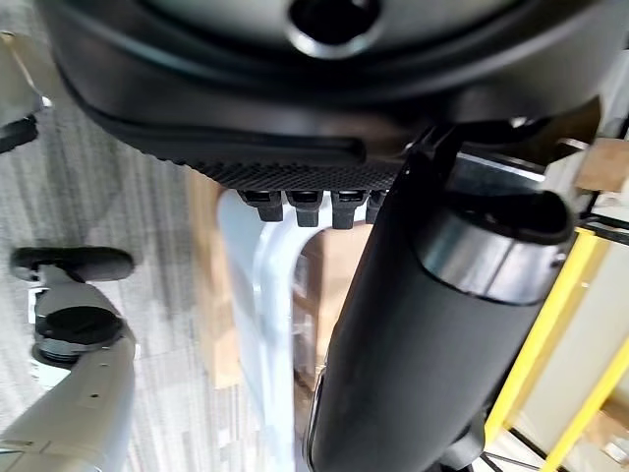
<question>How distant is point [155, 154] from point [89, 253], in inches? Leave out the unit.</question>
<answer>25.2</answer>
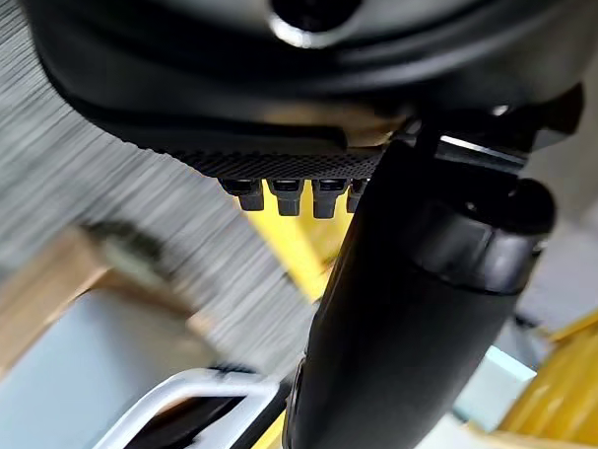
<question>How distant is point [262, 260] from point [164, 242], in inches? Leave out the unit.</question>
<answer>15.9</answer>
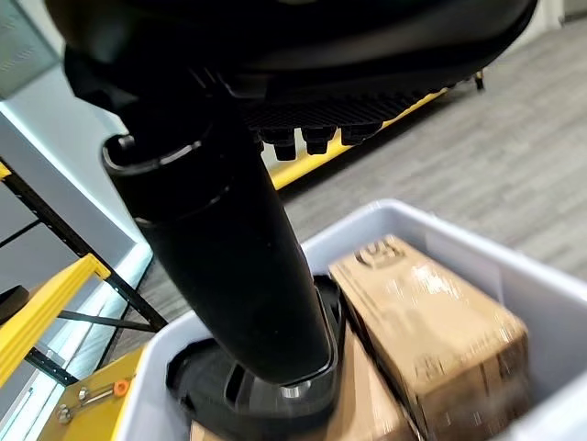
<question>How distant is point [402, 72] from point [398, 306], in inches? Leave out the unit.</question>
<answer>14.1</answer>
